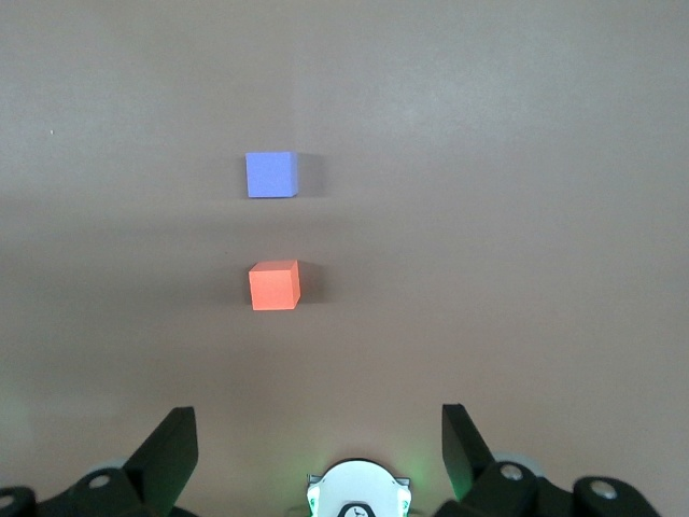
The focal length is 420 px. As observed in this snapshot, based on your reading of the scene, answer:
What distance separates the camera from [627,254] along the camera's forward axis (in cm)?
62.5

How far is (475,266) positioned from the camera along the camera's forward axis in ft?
2.11

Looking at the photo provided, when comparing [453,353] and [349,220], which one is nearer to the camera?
[349,220]

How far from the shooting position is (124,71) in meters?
0.60

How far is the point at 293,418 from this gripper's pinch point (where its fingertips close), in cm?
61.7

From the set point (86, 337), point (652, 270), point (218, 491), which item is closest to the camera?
point (652, 270)

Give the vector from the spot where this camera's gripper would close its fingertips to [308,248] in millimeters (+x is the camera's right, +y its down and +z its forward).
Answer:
(-50, -78, 489)

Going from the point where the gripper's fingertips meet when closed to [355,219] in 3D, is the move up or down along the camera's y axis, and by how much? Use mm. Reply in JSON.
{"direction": "up", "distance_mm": 122}

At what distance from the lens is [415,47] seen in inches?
22.43

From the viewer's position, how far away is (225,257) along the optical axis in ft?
2.18

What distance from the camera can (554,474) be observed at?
73.3 cm

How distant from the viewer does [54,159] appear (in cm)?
63.8

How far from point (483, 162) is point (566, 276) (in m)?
0.22

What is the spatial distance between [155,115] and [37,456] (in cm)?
68.6

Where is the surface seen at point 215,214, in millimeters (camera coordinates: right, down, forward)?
(-204, -70, 647)

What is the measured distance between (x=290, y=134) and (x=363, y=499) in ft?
1.94

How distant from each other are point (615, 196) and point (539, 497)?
2.070 ft

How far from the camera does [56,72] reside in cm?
60.5

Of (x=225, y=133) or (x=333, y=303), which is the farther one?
(x=333, y=303)

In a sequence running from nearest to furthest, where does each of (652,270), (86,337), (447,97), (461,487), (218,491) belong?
(461,487), (447,97), (652,270), (86,337), (218,491)

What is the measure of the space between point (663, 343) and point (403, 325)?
41.5 centimetres

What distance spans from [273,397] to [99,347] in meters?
0.32

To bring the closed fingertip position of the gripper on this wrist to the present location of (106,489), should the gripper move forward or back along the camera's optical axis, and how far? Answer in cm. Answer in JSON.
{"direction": "back", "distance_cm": 6.4}

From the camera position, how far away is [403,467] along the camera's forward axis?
0.75 meters

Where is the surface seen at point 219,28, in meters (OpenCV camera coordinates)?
(-0.179, -0.324, 0.577)

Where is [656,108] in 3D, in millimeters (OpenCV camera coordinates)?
(428, -211, 572)

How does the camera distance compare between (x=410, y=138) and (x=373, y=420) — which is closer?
(x=410, y=138)
